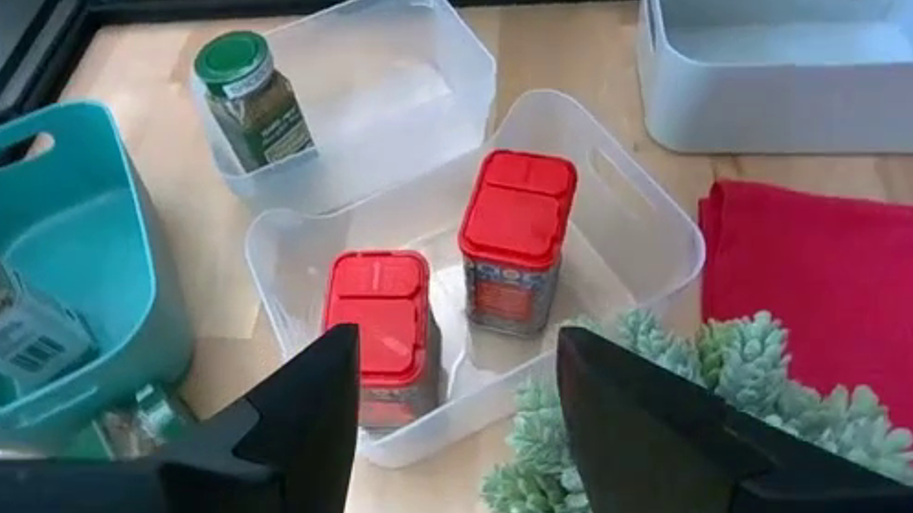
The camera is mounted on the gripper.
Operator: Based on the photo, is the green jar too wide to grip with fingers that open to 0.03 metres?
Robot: Yes
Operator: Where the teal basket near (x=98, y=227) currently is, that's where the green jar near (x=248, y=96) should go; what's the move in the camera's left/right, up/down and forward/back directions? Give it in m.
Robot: Left 0.131 metres, down 0.073 metres and forward 0.087 metres
